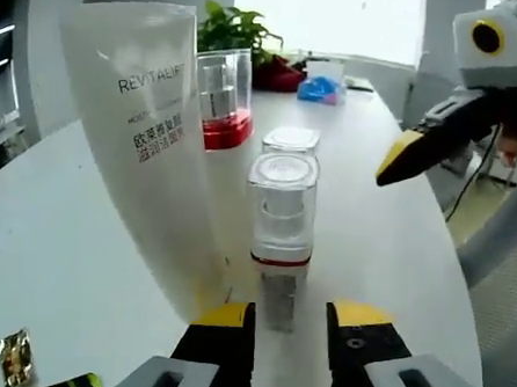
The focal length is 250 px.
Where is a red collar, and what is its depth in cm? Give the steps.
Position in the image: (227, 130)
Edge pixels: (224, 119), (234, 148)
Apparent size = √((234 − 224)² + (148 − 119)²) = 31 px
Real size ≈ 1.5 cm
Distance from the camera = focal length × real size / apparent size = 250 × 1.5 / 31 = 12.1 cm
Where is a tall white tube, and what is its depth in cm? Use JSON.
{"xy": [150, 133], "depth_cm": 6.5}
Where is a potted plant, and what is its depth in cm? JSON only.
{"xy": [231, 29], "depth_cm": 72.3}
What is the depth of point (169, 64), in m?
0.066
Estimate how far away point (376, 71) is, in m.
1.837
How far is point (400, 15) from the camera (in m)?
1.513
